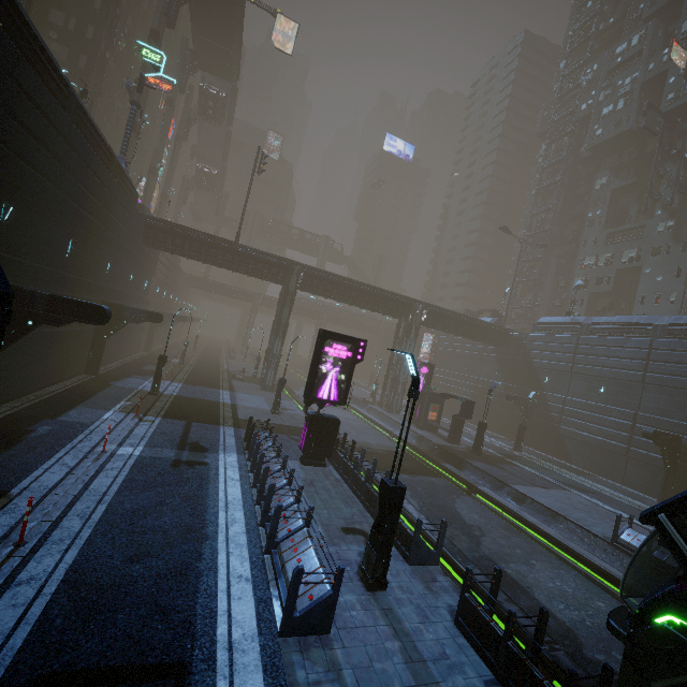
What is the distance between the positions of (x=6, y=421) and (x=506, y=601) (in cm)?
1763

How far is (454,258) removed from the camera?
79625 mm

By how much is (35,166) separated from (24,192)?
1.03 metres

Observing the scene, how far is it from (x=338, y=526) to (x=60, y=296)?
1189 cm

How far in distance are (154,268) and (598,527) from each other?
3964cm

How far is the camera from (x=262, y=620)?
6.53m

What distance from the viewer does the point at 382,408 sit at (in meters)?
38.7

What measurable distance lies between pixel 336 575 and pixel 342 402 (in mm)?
9397

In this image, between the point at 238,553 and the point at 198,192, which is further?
the point at 198,192

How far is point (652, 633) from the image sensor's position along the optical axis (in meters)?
5.63

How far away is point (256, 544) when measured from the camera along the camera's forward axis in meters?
8.80

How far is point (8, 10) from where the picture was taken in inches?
402

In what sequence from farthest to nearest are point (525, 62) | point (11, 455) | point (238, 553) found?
point (525, 62) → point (11, 455) → point (238, 553)

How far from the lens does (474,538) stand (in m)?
14.5

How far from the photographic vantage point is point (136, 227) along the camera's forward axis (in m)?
25.8

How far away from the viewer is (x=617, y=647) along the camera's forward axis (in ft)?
32.1

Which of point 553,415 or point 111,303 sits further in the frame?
point 553,415

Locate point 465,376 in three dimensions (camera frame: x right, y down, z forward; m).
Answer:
(16.48, 4.43, 46.47)

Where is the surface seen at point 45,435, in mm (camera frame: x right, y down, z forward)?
(-10576, 3258, 12195)

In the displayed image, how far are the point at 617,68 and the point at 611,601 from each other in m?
67.8

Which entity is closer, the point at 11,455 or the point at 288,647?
the point at 288,647

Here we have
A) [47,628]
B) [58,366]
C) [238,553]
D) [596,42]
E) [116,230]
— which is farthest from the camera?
[596,42]

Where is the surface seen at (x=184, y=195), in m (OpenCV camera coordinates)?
(-29.99, -27.77, 64.62)
